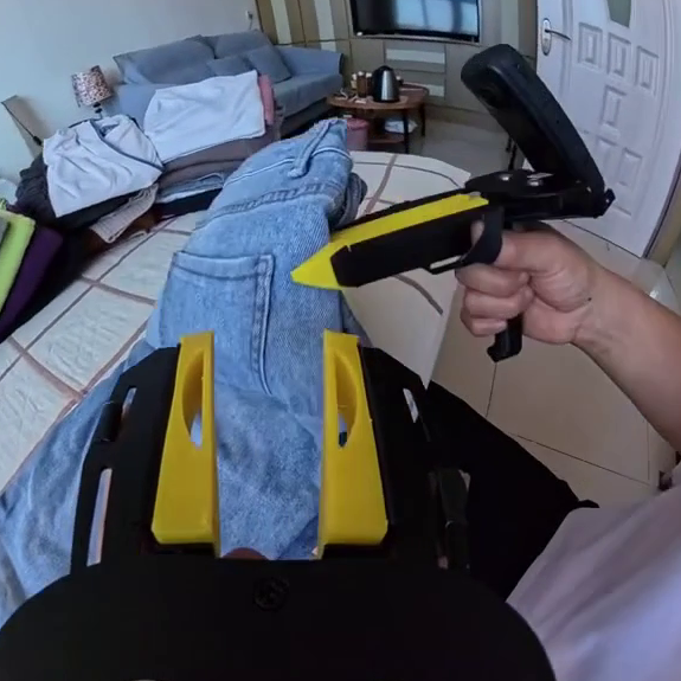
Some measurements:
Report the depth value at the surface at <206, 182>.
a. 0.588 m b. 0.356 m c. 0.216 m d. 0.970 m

a.

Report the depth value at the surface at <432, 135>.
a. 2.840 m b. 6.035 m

a.

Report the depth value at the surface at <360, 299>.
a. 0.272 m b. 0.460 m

b.

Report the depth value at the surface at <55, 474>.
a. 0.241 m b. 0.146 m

a.

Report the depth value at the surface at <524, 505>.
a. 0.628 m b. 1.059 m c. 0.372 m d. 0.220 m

c.

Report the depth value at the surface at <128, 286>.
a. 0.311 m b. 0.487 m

b.

